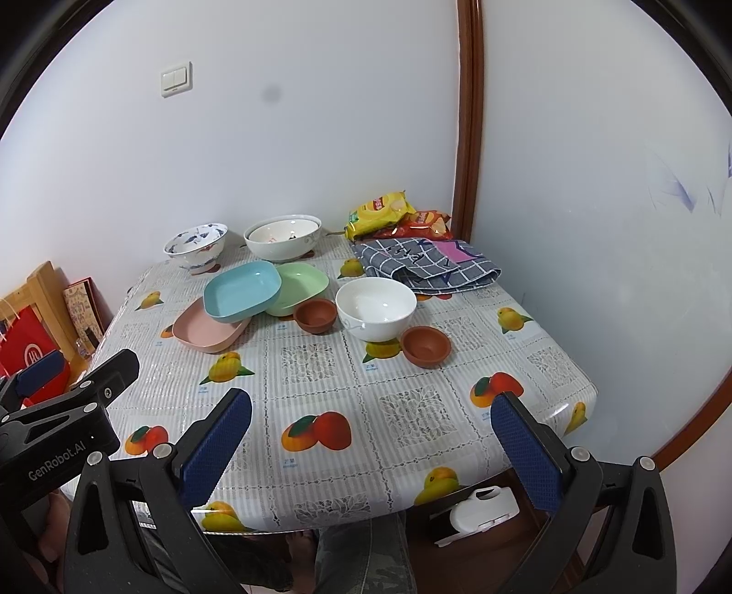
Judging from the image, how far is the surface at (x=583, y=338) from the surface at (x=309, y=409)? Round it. About 22 inches, straight-line.
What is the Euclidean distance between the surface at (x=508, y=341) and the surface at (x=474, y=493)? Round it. My estimate is 16 inches.
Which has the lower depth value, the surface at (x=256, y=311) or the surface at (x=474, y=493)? Pretty sure it's the surface at (x=256, y=311).
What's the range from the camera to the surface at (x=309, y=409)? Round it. Depth: 13 inches.
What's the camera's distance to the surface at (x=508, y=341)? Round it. It's about 17 inches away.
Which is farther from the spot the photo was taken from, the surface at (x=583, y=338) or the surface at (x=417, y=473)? The surface at (x=583, y=338) is farther.
